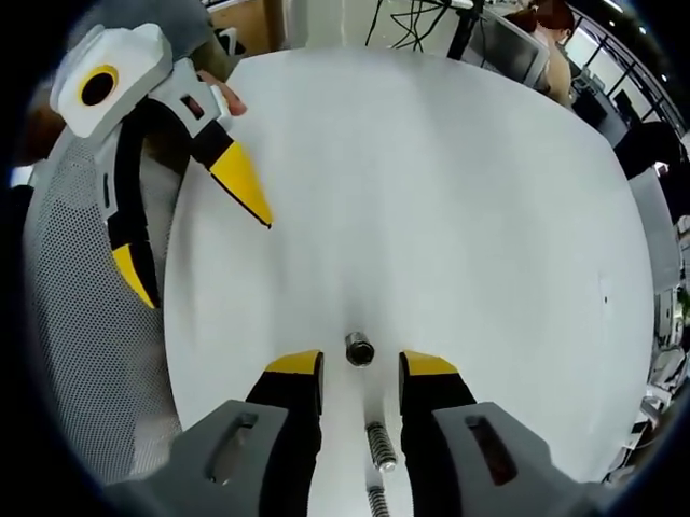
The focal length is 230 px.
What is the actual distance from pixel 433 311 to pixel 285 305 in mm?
120

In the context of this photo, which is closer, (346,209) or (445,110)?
(346,209)

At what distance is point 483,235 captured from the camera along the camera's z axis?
197 mm

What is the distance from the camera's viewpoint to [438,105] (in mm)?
246

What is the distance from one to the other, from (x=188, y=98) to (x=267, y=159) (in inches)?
4.79

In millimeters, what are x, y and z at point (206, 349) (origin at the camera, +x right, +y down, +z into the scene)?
(-128, 83, 155)

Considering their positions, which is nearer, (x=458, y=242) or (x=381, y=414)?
(x=381, y=414)

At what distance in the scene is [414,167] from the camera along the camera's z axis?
0.212 meters

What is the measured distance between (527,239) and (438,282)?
131 mm

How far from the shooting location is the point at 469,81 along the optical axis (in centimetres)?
28.1

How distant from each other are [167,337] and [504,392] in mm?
331

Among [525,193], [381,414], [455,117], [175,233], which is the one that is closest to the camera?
[381,414]

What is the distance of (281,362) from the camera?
0.090 metres

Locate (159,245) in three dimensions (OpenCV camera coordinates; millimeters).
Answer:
(-204, -9, 174)

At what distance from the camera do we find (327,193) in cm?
19.8

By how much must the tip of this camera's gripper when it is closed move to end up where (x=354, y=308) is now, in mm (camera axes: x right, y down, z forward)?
(-4, -19, 48)

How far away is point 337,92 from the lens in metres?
0.240

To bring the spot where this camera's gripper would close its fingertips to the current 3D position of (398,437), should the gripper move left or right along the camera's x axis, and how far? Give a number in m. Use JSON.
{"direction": "right", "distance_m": 0.034}

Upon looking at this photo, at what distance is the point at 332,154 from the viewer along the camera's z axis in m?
0.210

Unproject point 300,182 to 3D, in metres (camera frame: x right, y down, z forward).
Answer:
(-0.049, -0.066, 0.200)

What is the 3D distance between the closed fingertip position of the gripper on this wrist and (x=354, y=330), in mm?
44

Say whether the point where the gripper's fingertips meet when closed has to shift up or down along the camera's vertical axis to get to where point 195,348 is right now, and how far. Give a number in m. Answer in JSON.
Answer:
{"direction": "down", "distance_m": 0.022}

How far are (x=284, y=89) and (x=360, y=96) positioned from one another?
10.5cm

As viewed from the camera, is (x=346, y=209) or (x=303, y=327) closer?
(x=303, y=327)

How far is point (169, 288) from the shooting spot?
0.545ft

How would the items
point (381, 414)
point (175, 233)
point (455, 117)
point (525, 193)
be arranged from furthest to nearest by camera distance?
point (455, 117), point (525, 193), point (175, 233), point (381, 414)

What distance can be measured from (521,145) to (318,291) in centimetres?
34.3
